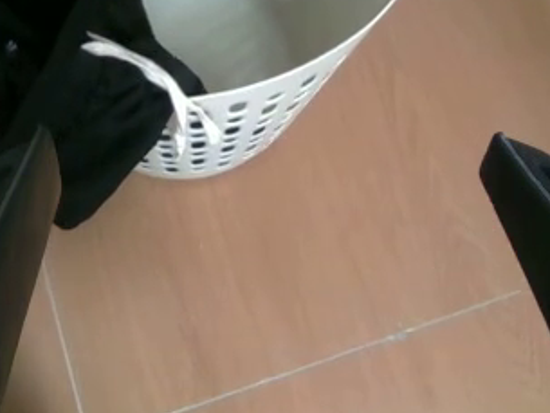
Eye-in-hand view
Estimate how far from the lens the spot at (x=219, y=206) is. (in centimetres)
75.4 centimeters.
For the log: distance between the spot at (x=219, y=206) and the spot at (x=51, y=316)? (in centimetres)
24.7 centimeters.
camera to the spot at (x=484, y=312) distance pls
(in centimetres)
76.1 centimeters.
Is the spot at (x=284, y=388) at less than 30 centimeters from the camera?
No.
